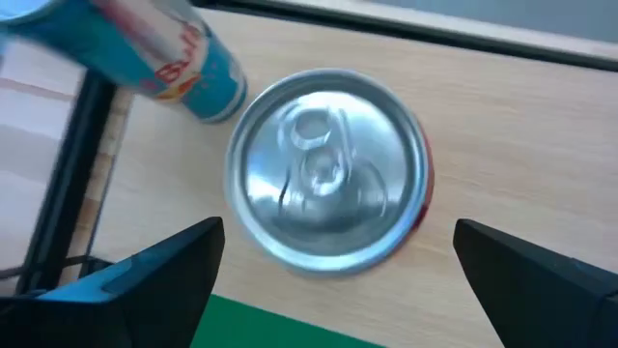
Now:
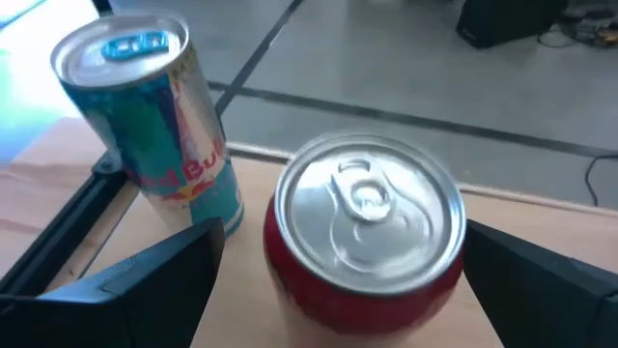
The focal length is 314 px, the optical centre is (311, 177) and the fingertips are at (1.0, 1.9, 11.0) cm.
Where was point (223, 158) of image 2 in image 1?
[204, 36]
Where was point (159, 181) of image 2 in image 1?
[140, 87]
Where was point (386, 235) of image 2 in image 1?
[340, 203]
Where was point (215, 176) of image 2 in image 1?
[199, 70]
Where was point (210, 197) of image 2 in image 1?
[201, 90]
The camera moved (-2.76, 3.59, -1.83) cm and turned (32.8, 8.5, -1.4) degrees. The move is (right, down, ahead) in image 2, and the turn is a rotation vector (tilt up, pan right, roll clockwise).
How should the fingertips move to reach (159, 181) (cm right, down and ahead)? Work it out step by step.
Same point in image 1: (140, 87)
Lens distortion: small
Without the rotation = (140, 87) rotated by (-32.8, -8.5, 1.4) degrees = (74, 267)
Shift in y = 267 - 181 = 86 px
Pixels from centre = 267 - 177 = 90 px
Depth = (focal length × move down - pixels from centre × move ahead) / shift = (314 × 3.59 - 90 × (-1.83)) / 86 = (1127.26 - (-164.7)) / 86 = 1291.96 / 86 = 15.0 cm
Right of the camera = (x - centre x) × depth / focal length = (159 - 311) × 15.0 / 314 = -7.3 cm
Down from the camera = (y - centre y) × depth / focal length = (181 - 177) × 15.0 / 314 = 0.2 cm
From the fingertips = (right, down, depth) - fingertips = (-7.3, 0.2, 15.0) - (1.0, 1.9, 11.0) = (-8.3, -1.7, 4.0) cm
Between the fingers? no
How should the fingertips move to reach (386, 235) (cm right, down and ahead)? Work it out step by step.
Same point in image 1: (340, 203)
Lens distortion: small
Without the rotation = (340, 203) rotated by (-32.8, -8.5, 1.4) degrees = (290, 418)
Shift in y = 418 - 235 = 183 px
Pixels from centre = 418 - 177 = 241 px
Depth = (focal length × move down - pixels from centre × move ahead) / shift = (314 × 3.59 - 241 × (-1.83)) / 183 = (1127.26 - (-441.03)) / 183 = 1568.29 / 183 = 8.6 cm
Right of the camera = (x - centre x) × depth / focal length = (386 - 311) × 8.6 / 314 = 2.1 cm
Down from the camera = (y - centre y) × depth / focal length = (235 - 177) × 8.6 / 314 = 1.6 cm
From the fingertips = (right, down, depth) - fingertips = (2.1, 1.6, 8.6) - (1.0, 1.9, 11.0) = (1.1, -0.3, -2.4) cm
Between the fingers? maybe
